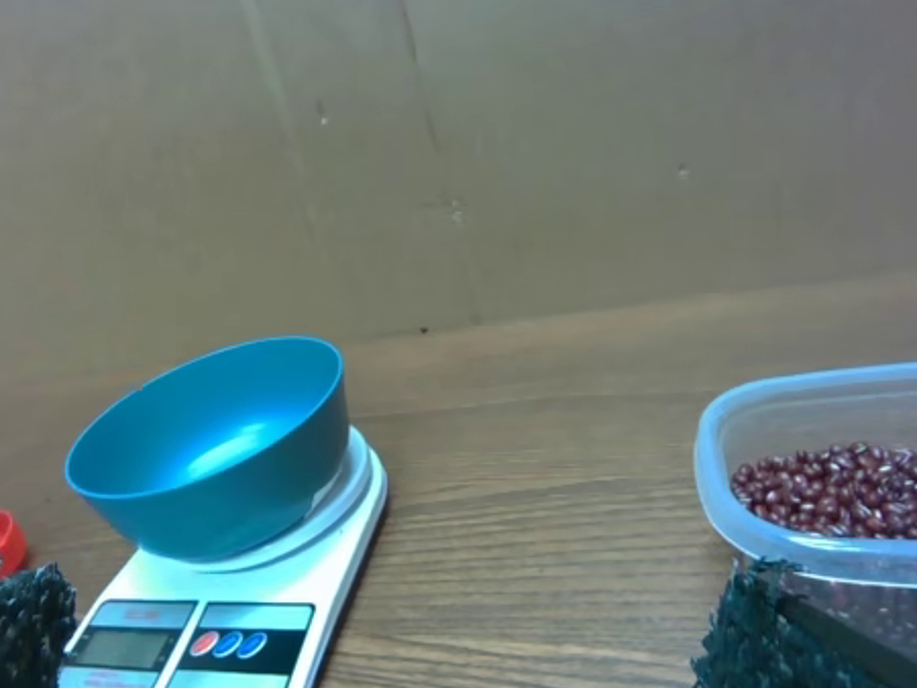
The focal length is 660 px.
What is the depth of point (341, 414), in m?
0.375
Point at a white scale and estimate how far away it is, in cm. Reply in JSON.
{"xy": [196, 648], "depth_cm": 33.4}
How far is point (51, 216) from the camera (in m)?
0.730
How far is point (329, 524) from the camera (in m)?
0.371
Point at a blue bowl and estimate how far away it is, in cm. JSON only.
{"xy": [225, 404], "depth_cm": 46.6}
